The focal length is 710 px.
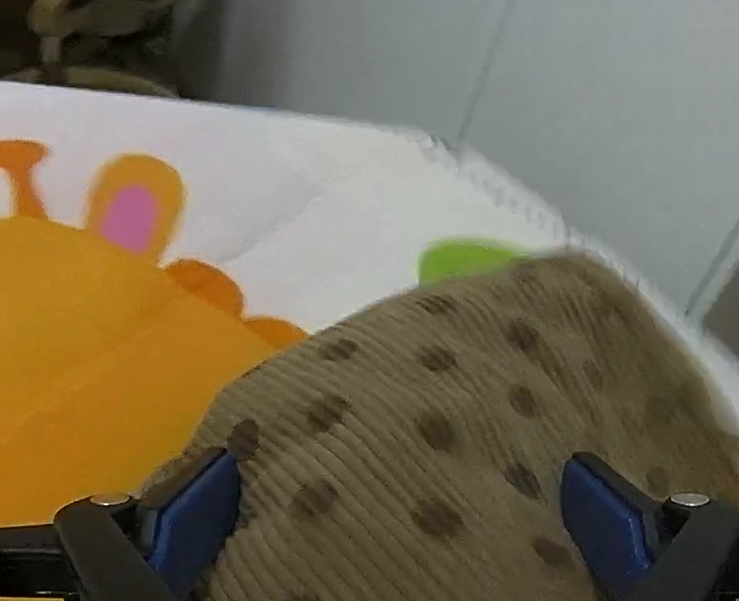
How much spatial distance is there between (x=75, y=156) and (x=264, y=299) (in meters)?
0.11

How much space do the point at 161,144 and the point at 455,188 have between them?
0.17 m

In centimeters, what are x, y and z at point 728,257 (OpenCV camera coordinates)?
(35.7, -4.2, 65.9)

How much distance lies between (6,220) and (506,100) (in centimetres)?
69.9

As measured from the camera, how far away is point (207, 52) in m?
1.47

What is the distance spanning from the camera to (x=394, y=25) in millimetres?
988

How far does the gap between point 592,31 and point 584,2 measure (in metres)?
0.04

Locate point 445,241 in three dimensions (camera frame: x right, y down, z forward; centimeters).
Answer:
(3.8, -2.9, 36.0)

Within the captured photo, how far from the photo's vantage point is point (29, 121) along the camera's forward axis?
315 millimetres

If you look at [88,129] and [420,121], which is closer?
[88,129]

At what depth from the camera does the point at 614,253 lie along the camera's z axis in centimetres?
77.3

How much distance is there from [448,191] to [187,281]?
0.570 ft

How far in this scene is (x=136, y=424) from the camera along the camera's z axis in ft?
0.75

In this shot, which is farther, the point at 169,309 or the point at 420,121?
the point at 420,121

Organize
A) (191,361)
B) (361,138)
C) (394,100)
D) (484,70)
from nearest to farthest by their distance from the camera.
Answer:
(191,361) < (361,138) < (484,70) < (394,100)

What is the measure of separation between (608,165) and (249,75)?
82.6cm

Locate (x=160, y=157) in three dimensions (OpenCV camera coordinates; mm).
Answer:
(-100, -67, 328)

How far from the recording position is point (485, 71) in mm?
869

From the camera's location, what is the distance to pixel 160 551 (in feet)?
0.34

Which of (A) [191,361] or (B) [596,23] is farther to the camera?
(B) [596,23]

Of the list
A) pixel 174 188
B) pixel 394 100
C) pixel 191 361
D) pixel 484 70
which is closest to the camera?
pixel 191 361

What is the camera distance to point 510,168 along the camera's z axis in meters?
0.87

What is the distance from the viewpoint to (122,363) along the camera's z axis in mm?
245
